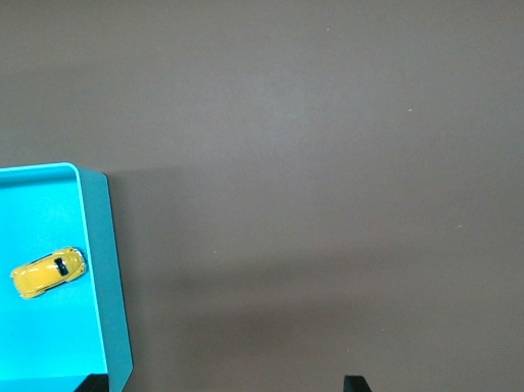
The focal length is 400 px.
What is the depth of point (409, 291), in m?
0.561
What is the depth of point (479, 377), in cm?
57.5
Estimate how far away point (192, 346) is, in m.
0.588
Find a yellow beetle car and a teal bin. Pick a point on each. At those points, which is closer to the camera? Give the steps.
Yellow beetle car: pixel (58, 268), depth ≈ 54.2 cm
Teal bin: pixel (6, 356), depth ≈ 60.2 cm
Depths: 54.2 < 60.2
Closer: yellow beetle car
